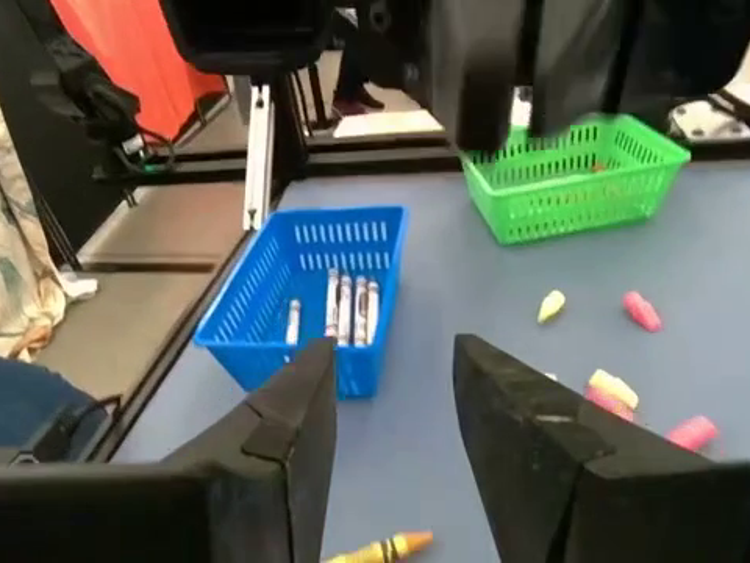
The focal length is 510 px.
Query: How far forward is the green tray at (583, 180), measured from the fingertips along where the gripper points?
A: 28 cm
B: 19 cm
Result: A
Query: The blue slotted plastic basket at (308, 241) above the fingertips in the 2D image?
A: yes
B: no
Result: A
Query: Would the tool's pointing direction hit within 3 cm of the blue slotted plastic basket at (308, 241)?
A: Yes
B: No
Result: B
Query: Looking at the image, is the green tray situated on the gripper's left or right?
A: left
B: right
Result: B
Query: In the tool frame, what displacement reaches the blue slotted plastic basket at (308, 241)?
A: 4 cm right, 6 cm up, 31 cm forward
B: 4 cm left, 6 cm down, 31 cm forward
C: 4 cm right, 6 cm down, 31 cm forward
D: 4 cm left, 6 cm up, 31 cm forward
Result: B
